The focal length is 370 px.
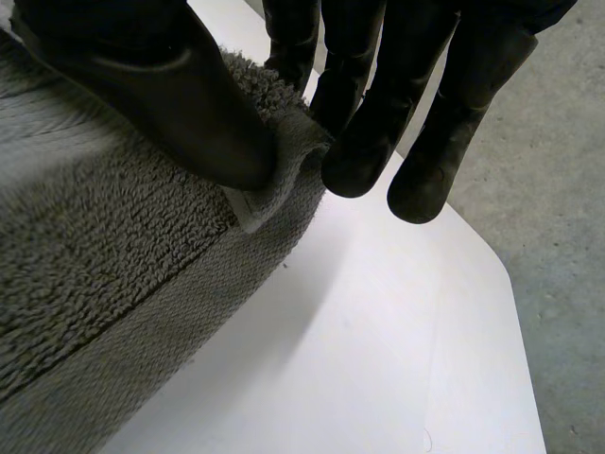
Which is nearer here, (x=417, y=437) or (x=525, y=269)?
(x=417, y=437)

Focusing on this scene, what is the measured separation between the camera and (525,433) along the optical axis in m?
0.285

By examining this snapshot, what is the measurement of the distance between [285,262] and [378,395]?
8.8 centimetres

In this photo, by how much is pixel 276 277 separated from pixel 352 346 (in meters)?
0.058

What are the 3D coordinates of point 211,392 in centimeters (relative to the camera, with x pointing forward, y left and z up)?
(14.0, 3.3, -6.4)

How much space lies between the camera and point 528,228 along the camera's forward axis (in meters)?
0.518

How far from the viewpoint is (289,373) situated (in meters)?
0.169

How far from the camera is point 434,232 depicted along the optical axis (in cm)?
42.0

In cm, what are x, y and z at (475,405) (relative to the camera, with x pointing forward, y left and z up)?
(25.8, -12.3, -12.7)

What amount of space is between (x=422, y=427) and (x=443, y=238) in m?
0.260

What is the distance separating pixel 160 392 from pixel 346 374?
0.324 ft

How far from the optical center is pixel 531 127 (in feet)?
1.545

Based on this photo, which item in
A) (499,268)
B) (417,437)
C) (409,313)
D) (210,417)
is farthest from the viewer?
(499,268)

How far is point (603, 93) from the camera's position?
1.417ft

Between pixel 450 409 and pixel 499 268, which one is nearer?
pixel 450 409

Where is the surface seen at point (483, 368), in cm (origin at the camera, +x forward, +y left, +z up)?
(29.9, -14.9, -11.7)

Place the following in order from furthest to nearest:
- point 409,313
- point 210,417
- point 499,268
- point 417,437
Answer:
point 499,268
point 409,313
point 417,437
point 210,417

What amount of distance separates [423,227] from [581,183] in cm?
24.4

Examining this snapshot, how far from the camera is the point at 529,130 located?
47.3 centimetres

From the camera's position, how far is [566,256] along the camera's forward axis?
0.513 meters

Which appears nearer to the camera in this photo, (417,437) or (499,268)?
(417,437)

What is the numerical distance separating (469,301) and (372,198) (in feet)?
0.454

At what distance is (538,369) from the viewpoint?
0.593 meters
